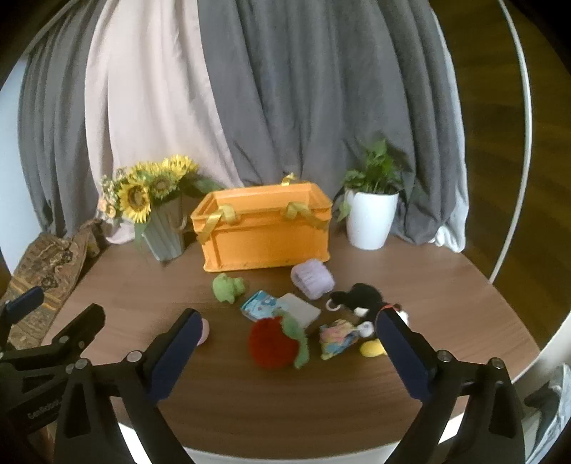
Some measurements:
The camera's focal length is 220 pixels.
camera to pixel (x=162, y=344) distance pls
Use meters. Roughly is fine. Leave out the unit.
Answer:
0.07
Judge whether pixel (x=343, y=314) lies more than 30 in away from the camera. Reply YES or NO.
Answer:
NO
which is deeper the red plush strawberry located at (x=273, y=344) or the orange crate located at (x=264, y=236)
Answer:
orange crate
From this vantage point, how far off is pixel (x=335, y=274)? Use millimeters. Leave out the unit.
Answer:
463
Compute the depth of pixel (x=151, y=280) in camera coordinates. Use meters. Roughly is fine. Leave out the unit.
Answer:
0.46
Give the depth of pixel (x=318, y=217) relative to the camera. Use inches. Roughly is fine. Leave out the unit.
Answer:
17
